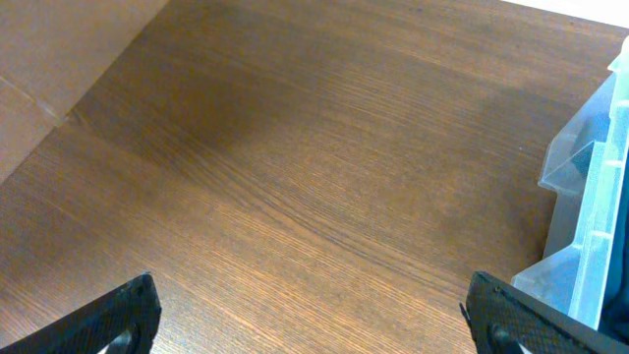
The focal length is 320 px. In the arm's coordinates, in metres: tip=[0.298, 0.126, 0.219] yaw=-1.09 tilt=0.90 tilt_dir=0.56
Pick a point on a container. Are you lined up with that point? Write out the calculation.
Container: pixel (564, 280)
Going straight down, the gripper lands at: (336, 316)
Offset right in the picture: about 0.149 m
Offset up in the picture: about 0.017 m
Picture right, in the arm's axes = (cos(yaw), sin(yaw)) = (cos(-1.09), sin(-1.09)) = (0.462, -0.887)
Picture up, in the arm's axes = (-sin(yaw), cos(yaw)) = (0.887, 0.462)
Move = offset right * picture right + offset up * picture up = 0.149 * (0.462, -0.887) + 0.017 * (0.887, 0.462) = (0.084, -0.124) m
New position = tip + move = (0.298, 0.126) + (0.084, -0.124) = (0.382, 0.002) m
Length of the move = sqrt(0.084^2 + (-0.124)^2) = 0.150 m
Lined up (within 0.02 m)? 0.150 >= 0.02, so no
